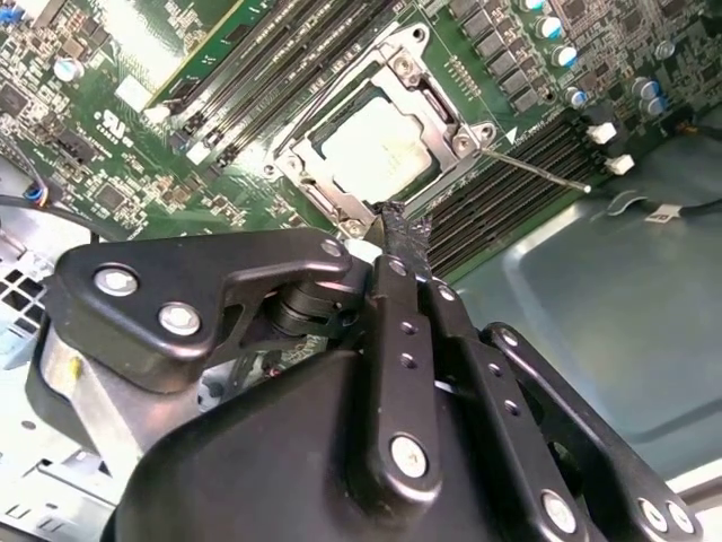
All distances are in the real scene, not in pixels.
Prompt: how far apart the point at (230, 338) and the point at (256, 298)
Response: Around 10 mm.

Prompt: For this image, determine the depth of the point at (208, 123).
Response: Around 209 mm.

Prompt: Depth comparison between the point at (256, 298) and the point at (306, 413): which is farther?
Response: The point at (256, 298).

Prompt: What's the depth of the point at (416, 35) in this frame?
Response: Around 196 mm.

